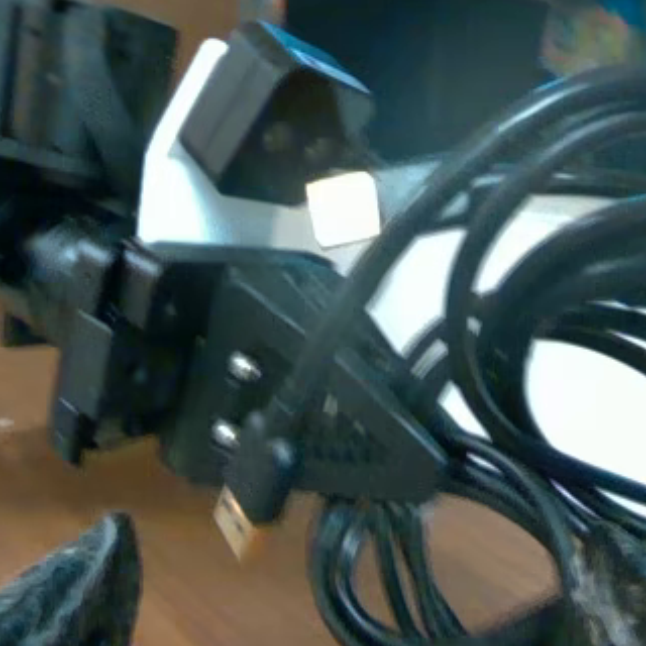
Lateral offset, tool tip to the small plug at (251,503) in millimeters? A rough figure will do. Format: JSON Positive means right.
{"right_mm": -29}
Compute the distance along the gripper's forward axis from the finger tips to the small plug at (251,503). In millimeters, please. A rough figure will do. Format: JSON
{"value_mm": 62}
